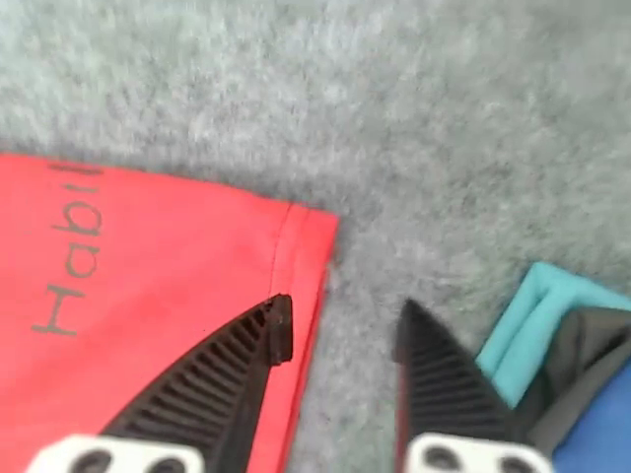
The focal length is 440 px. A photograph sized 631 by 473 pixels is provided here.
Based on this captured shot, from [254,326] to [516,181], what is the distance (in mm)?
104

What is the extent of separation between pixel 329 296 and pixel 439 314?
0.139 feet

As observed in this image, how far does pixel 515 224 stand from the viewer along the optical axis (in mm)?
161

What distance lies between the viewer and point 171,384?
91 millimetres

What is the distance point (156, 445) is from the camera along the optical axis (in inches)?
3.01

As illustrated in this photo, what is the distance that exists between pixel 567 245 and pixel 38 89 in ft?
0.62

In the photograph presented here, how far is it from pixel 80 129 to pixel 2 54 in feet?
0.11

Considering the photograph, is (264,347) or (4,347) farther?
(4,347)

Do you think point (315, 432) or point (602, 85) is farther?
point (315, 432)

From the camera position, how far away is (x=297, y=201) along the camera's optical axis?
157 mm

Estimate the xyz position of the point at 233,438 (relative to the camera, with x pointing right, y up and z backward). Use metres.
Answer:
(-0.018, -0.039, -0.086)

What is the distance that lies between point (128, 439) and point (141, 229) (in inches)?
3.17

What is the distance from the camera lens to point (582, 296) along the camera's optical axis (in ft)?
0.50

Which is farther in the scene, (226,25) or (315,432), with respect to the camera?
(315,432)

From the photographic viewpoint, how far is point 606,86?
5.85 inches

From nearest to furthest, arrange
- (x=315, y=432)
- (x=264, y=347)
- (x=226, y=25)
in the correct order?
(x=264, y=347) → (x=226, y=25) → (x=315, y=432)

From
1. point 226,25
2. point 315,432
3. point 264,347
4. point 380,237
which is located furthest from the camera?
point 315,432

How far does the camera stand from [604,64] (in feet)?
0.48

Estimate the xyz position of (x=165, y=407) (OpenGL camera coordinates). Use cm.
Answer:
(-3.1, -3.3, -8.6)

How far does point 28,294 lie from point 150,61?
0.283 feet

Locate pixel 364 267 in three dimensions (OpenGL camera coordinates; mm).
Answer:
(15, -11, -164)

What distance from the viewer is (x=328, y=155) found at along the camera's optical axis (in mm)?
153

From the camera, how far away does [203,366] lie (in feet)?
0.32
